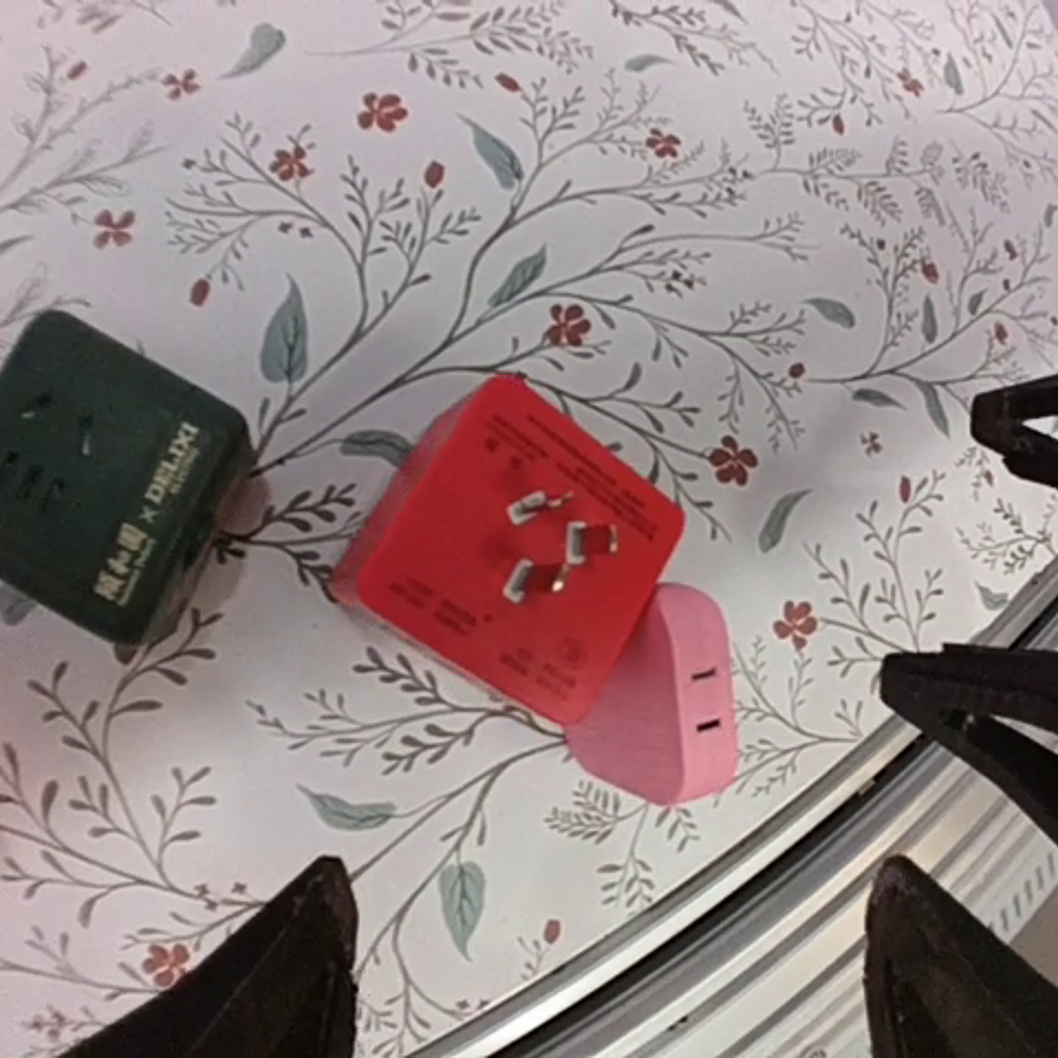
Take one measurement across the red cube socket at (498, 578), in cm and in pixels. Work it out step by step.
Actual size ≈ 5.9 cm
Endpoints: (448, 662), (586, 433)
Apparent size = √((586 - 448)² + (662 - 433)²) = 267 px
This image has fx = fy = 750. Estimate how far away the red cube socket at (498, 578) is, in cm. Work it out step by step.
Depth = focal length · actual size / apparent size = 750 · 5.9 / 267 = 16.6 cm
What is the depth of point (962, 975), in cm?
6.7
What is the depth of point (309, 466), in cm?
19.9
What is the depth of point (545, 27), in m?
0.24
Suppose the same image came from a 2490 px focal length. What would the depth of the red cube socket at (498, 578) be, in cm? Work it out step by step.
Depth = focal length · actual size / apparent size = 2490 · 5.9 / 267 = 55.0 cm
